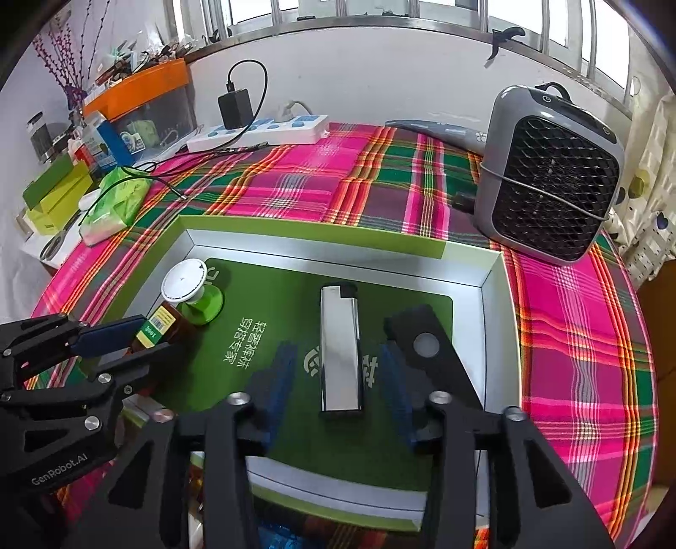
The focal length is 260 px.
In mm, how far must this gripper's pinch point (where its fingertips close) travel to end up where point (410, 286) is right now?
66

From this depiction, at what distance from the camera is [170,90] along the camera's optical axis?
1.210ft

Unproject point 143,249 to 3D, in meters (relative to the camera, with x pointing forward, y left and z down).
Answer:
(0.215, 0.201, -0.036)

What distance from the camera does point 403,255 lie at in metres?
0.156

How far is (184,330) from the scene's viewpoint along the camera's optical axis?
13.0cm

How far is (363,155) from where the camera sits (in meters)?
0.295

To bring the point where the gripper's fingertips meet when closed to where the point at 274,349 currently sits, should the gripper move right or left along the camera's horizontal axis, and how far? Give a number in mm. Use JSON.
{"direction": "left", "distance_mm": 37}

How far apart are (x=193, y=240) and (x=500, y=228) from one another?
0.251m

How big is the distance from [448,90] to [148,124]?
63.0 centimetres

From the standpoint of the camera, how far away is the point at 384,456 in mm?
103

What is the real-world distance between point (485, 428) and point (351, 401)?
0.065 m

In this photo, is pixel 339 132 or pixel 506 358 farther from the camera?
pixel 339 132

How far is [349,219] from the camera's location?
213 mm

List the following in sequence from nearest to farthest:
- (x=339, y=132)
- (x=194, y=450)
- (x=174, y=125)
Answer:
(x=194, y=450), (x=339, y=132), (x=174, y=125)

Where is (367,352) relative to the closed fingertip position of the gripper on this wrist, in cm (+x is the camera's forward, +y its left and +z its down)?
(0.9, -1.6, 0.1)

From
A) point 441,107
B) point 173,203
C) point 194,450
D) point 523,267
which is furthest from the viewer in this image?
point 441,107

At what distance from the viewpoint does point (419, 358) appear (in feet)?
0.368

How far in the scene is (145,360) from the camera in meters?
0.099

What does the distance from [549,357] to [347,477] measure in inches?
5.62

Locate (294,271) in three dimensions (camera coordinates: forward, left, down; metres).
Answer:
(0.177, 0.029, -0.008)

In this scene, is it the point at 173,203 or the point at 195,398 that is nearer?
the point at 195,398

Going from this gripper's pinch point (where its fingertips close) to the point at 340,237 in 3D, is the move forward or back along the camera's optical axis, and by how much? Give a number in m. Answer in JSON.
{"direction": "forward", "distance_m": 0.030}

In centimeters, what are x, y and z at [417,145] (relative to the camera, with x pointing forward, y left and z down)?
(31.6, -11.4, -19.4)

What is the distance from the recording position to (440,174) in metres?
0.256

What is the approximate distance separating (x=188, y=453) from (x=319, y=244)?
0.139 m

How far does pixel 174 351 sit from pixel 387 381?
10.9 centimetres

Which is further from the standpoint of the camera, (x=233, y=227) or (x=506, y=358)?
(x=233, y=227)
